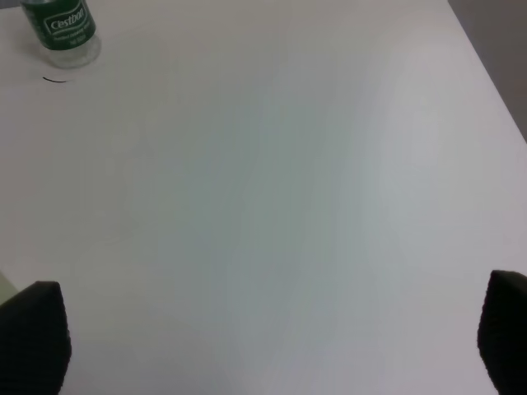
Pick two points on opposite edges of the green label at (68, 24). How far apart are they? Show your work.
True span ≈ 5.4 cm
Edges: (32, 25), (93, 24)
Span in pixels = √((93 − 32)² + (25 − 24)²) = 61 px
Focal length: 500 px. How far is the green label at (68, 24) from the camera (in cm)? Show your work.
Distance = focal length × true span / span in pixels = 500 × 5.4 / 61 = 44.3 cm
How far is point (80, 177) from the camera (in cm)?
40.6
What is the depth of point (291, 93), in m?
0.48
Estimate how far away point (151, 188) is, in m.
0.40
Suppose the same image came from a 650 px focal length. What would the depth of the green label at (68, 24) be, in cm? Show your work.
Distance = focal length × true span / span in pixels = 650 × 5.4 / 61 = 57.5 cm
